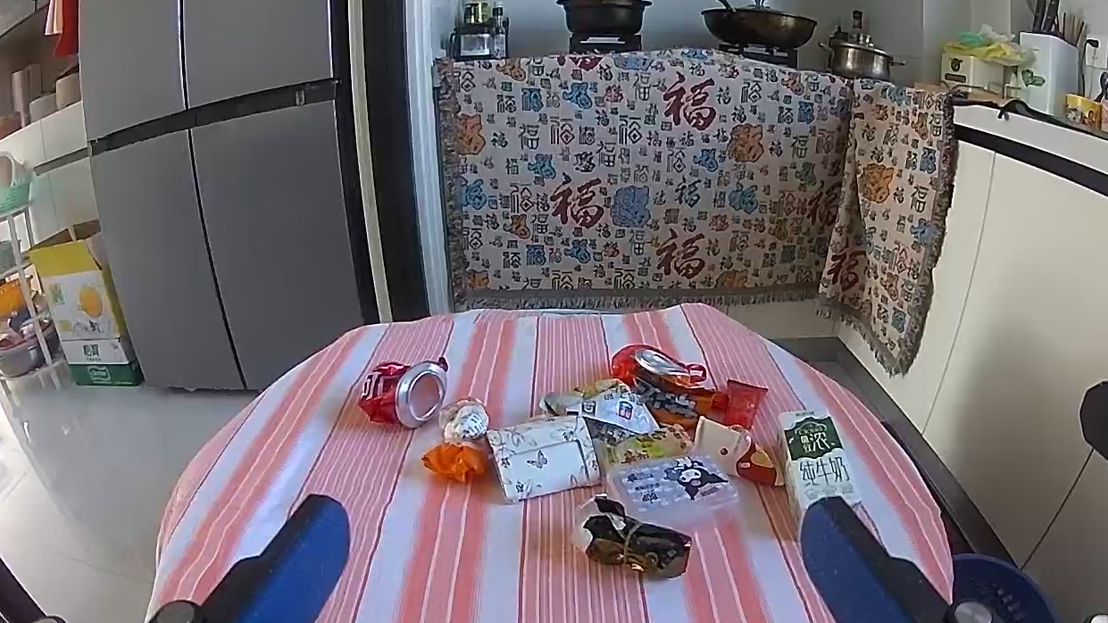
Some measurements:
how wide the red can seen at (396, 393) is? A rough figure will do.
~57 millimeters
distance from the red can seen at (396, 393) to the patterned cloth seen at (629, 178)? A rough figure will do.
~850 millimeters
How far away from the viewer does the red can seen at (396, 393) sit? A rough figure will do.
~464 millimeters
